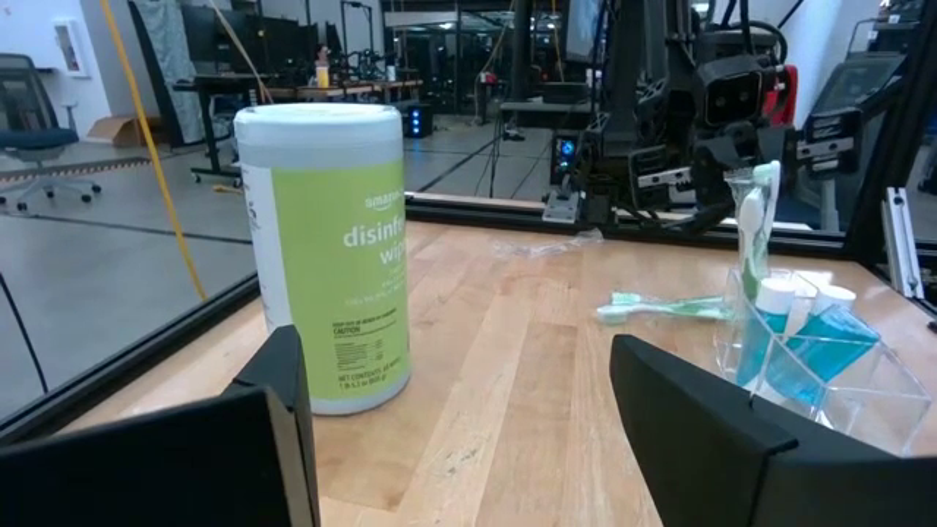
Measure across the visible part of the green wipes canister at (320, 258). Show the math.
Real size: about 9.8 cm
Edge pixels: (256, 261), (405, 255)
Apparent size = sqrt((405 - 256)^2 + (261 - 255)^2) = 149 px
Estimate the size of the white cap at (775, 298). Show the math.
Real size: about 2.7 cm
Edge pixels: (772, 313), (780, 278)
Apparent size = sqrt((780 - 772)^2 + (313 - 278)^2) = 36 px
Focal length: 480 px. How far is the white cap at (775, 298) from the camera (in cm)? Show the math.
Distance = focal length * real size / apparent size = 480 * 2.7 / 36 = 36.0 cm
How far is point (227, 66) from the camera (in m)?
3.849
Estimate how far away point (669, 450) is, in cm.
8.1
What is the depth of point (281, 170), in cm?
27.5
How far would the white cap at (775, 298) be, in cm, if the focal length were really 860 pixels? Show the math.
Distance = focal length * real size / apparent size = 860 * 2.7 / 36 = 64.5 cm
